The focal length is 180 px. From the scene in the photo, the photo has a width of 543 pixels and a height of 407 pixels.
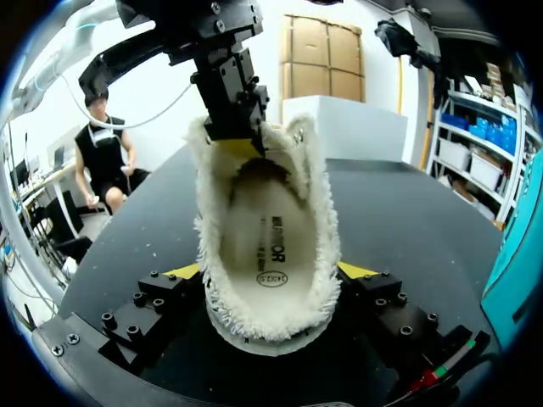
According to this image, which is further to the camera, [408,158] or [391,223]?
[408,158]

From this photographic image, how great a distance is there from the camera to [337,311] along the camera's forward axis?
0.09 meters

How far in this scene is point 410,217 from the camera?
0.18 m

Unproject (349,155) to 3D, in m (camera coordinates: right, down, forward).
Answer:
(0.187, -0.109, 0.393)

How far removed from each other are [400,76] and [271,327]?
1.68 m

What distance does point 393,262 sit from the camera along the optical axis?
0.408 feet

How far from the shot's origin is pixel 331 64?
3.833ft

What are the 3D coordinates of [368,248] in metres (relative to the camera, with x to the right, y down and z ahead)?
(0.088, 0.043, 0.143)

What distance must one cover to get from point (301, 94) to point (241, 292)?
1521 millimetres

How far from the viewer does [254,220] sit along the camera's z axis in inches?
5.30

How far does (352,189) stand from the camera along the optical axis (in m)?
0.25

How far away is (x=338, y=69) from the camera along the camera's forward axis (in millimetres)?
1194

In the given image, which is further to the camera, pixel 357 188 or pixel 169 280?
pixel 357 188

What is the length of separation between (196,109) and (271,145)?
1540mm

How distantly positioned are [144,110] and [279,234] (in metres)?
1.82

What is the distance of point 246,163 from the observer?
16.9cm

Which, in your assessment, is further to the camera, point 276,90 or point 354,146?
point 276,90
